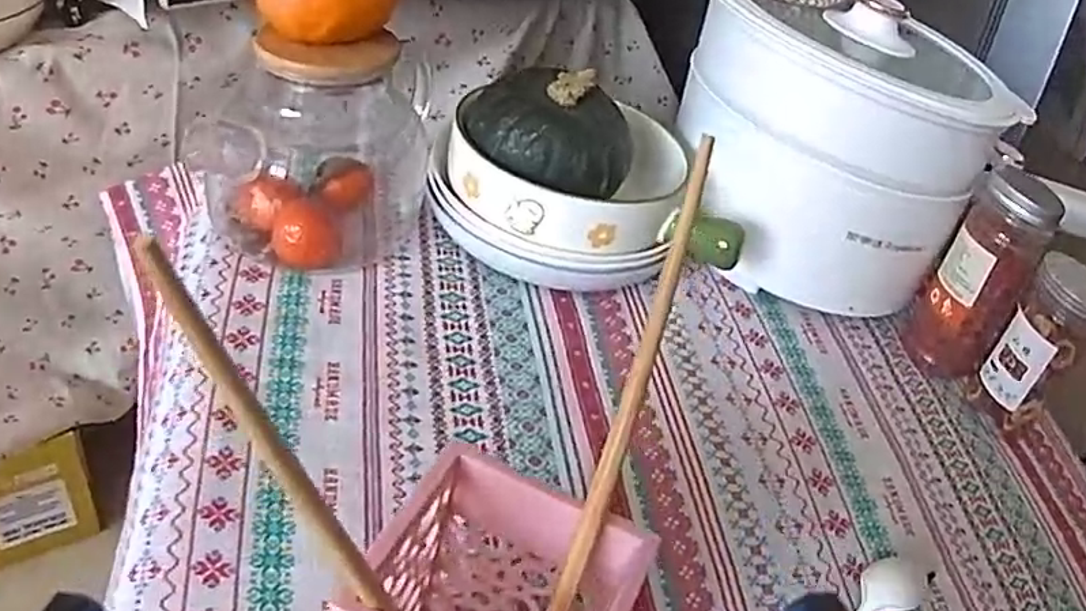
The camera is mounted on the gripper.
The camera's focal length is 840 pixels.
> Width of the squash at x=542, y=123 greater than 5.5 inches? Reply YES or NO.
NO
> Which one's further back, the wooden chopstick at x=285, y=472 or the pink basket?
The pink basket
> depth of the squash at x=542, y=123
17.8 inches
